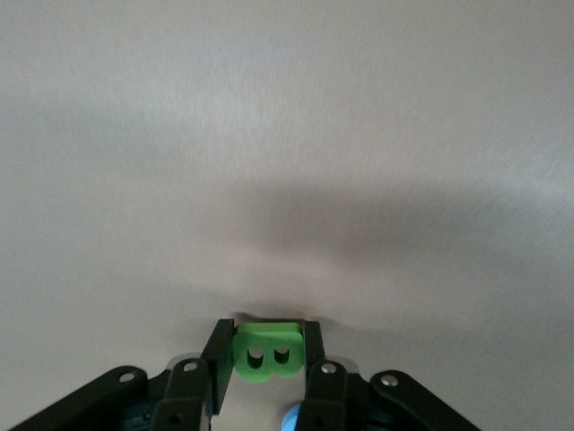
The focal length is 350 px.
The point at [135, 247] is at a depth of 160 mm.
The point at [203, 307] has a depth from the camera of 163 mm.
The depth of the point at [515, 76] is 136 mm.
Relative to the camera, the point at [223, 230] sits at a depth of 156 mm.
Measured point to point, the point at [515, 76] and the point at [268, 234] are 119 mm apart.
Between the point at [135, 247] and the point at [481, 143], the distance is 157 mm.
